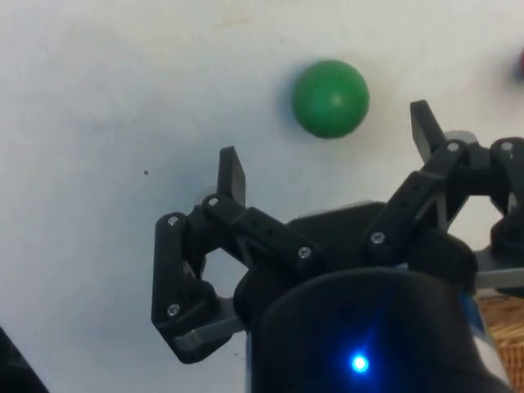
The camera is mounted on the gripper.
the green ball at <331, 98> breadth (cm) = 4.2
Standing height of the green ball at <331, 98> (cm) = 4.1
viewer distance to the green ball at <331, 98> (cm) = 26.5
